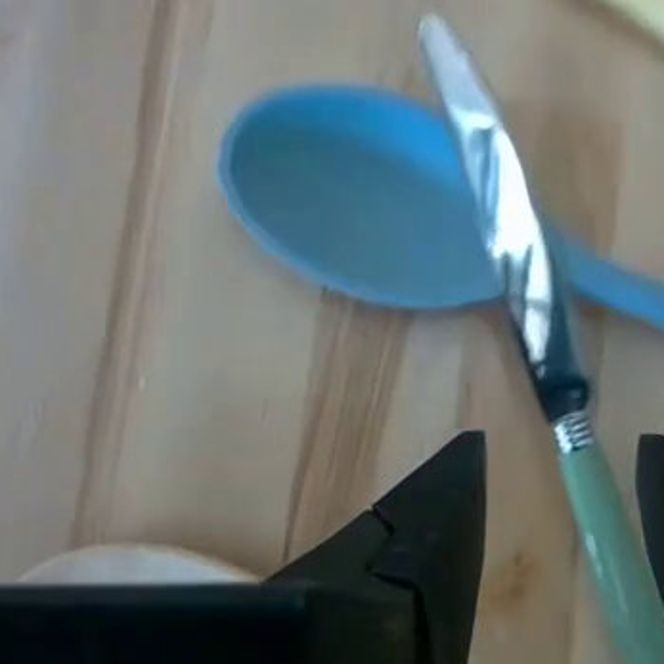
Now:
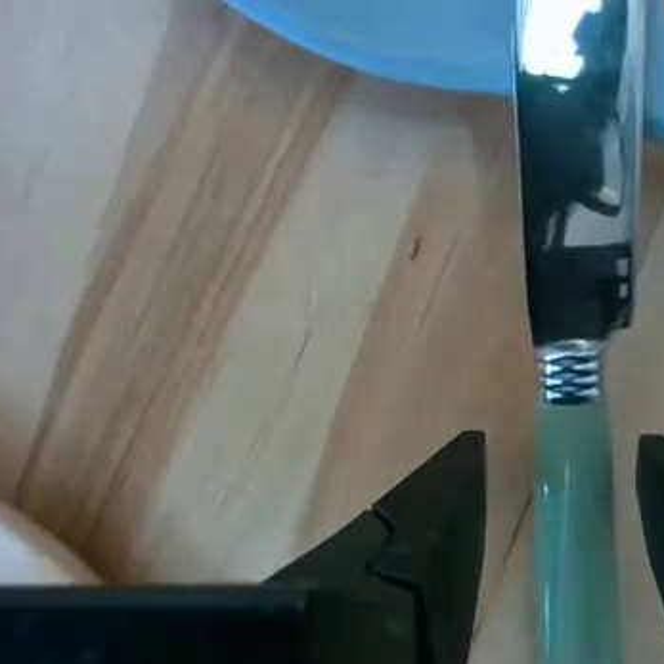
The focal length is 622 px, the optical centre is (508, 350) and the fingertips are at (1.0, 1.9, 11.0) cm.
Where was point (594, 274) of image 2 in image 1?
[569, 374]
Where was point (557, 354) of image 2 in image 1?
[562, 424]
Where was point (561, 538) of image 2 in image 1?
[609, 564]
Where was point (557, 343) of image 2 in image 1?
[561, 418]
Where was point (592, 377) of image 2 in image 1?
[586, 431]
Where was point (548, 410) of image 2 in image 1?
[567, 461]
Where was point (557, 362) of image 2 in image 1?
[563, 428]
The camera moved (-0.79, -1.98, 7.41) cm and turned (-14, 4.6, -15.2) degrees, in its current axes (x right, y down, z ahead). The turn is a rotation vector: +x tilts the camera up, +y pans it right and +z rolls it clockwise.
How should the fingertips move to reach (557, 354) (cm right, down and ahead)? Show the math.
Same point in image 1: (562, 424)
Lens distortion: small
Corrected for the turn = (562, 424) rotated by (14, -4.6, 15.2) degrees = (511, 278)
Parallax in y = 278 − 354 = -76 px
Pixels from centre = 278 − 350 = -72 px
Depth = (focal length × move down − pixels from centre × move ahead) / parallax = (622 × (-1.98) − (-72) × 7.41) / (-76) = (-1231.56 − (-533.52)) / (-76) = -698.04 / (-76) = 9.2 cm
Right of the camera = (x − centre x) × depth / focal length = (557 − 508) × 9.2 / 622 = 0.7 cm
Down from the camera = (y − centre y) × depth / focal length = (354 − 350) × 9.2 / 622 = 0.1 cm
From the fingertips = (right, down, depth) − fingertips = (0.7, 0.1, 9.2) − (1.0, 1.9, 11.0) = (-0.3, -1.8, -1.8) cm
Would closing now pinch that exact spot? no
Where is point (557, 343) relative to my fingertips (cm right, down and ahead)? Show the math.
Same point in image 1: (561, 418)
Lens distortion: small
Corrected for the turn = (561, 418) rotated by (14, -4.6, 15.2) degrees = (512, 272)
Parallax in y = 272 − 343 = -71 px
Pixels from centre = 272 − 350 = -78 px
Depth = (focal length × move down − pixels from centre × move ahead) / parallax = (622 × (-1.98) − (-78) × 7.41) / (-71) = (-1231.56 − (-577.98)) / (-71) = -653.58 / (-71) = 9.2 cm
Right of the camera = (x − centre x) × depth / focal length = (557 − 508) × 9.2 / 622 = 0.7 cm
Down from the camera = (y − centre y) × depth / focal length = (343 − 350) × 9.2 / 622 = -0.1 cm
From the fingertips = (right, down, depth) − fingertips = (0.7, -0.1, 9.2) − (1.0, 1.9, 11.0) = (-0.3, -2.0, -1.8) cm
Would closing now pinch that exact spot? no
